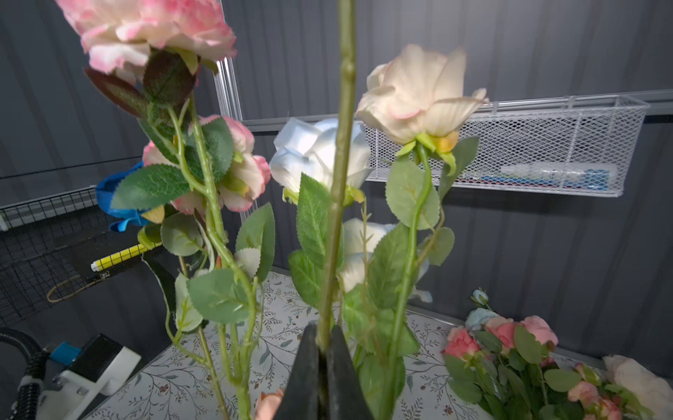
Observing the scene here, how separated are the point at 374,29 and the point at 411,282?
517mm

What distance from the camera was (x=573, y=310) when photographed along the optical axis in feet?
1.573

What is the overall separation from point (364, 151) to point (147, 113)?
12.8cm

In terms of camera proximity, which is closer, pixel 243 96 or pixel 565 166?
pixel 565 166

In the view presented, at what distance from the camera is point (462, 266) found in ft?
1.836

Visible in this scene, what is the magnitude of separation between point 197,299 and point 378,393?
117mm

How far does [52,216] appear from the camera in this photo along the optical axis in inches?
16.13

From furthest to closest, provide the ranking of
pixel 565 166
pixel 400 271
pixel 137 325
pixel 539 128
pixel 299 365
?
pixel 137 325
pixel 539 128
pixel 565 166
pixel 400 271
pixel 299 365

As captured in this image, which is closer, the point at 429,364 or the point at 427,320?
the point at 429,364

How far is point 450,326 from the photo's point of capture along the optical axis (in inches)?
22.21

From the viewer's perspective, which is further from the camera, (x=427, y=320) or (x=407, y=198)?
(x=427, y=320)

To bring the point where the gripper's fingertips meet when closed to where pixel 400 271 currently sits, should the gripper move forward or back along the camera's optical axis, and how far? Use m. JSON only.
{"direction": "forward", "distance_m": 0.053}

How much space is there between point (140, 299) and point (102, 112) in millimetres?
397

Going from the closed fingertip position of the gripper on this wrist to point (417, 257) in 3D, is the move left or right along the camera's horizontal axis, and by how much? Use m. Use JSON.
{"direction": "right", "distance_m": 0.059}

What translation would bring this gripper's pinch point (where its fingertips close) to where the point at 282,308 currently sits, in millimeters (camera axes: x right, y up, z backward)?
(-115, -222, -568)

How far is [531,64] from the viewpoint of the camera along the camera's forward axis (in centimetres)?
39.3

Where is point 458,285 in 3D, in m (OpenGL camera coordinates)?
(0.331, -0.187, -0.579)

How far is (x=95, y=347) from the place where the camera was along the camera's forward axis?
0.212m

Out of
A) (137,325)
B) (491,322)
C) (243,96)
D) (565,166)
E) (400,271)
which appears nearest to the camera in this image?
(400,271)

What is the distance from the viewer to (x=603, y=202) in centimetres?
40.8

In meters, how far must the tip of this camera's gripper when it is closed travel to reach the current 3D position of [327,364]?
0.020

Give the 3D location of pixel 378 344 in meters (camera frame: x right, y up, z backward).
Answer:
(0.032, -0.077, -0.139)

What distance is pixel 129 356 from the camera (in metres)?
0.228

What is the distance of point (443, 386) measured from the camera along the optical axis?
445 mm

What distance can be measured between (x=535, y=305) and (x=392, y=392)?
1.868 ft

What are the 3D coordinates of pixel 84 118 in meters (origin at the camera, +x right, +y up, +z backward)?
(-0.458, 0.155, -0.450)

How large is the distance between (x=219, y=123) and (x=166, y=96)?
0.102ft
